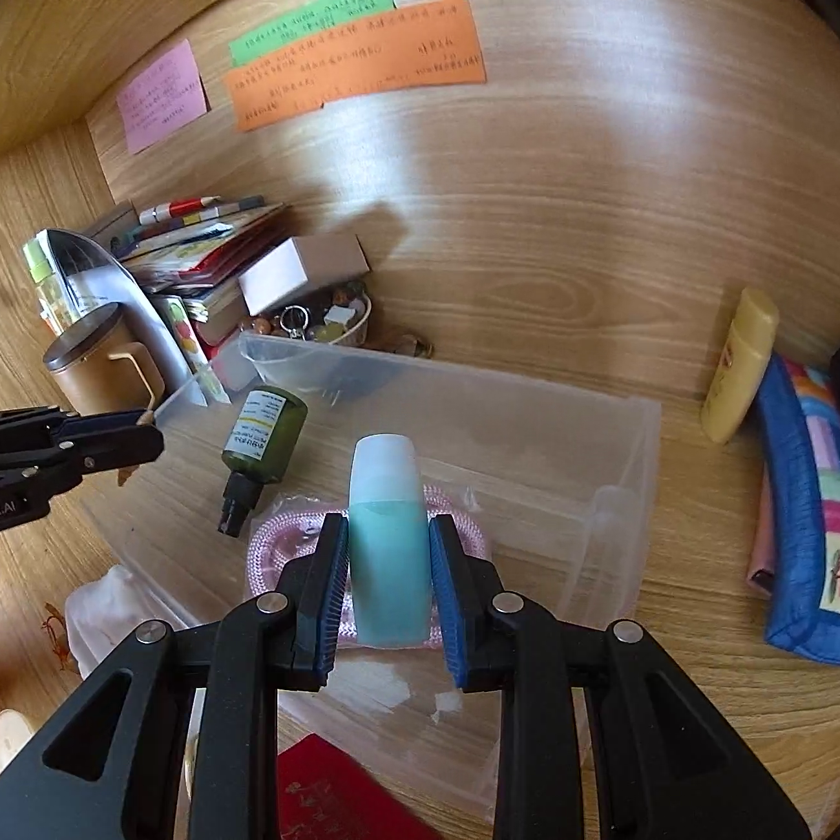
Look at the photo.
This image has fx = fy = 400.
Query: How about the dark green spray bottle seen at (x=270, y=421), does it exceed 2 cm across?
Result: yes
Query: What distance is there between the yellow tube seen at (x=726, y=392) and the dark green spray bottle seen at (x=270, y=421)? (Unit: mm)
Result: 286
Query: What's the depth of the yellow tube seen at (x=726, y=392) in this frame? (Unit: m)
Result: 0.181
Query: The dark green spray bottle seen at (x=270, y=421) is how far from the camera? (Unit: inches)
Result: 9.1
